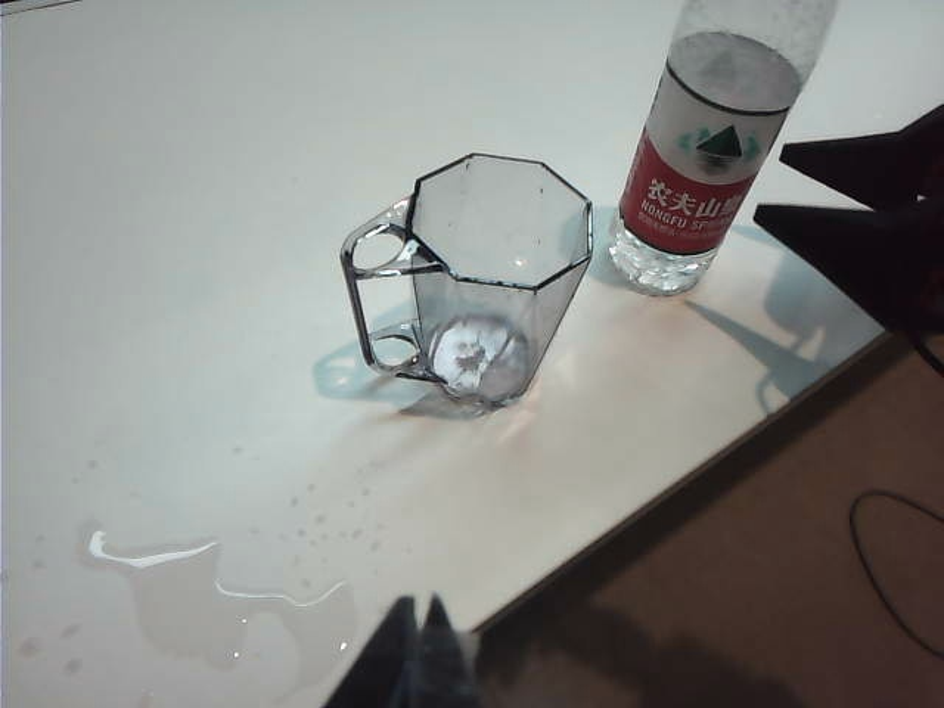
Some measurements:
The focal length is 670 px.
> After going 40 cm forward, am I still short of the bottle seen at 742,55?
no
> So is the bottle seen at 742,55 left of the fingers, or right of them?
Looks like right.
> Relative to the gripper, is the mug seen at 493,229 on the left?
no
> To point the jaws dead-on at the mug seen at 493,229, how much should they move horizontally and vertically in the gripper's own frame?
The alignment correction needed for the mug seen at 493,229 in the tool frame is 1.1 cm to the right and 2.6 cm down.
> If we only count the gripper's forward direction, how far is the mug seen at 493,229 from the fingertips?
Looks like 25.5 cm.
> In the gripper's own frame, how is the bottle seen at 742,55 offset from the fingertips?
Move 12.2 cm to the right, 5.1 cm up and 26.5 cm forward.
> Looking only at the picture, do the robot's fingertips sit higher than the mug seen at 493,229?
No.
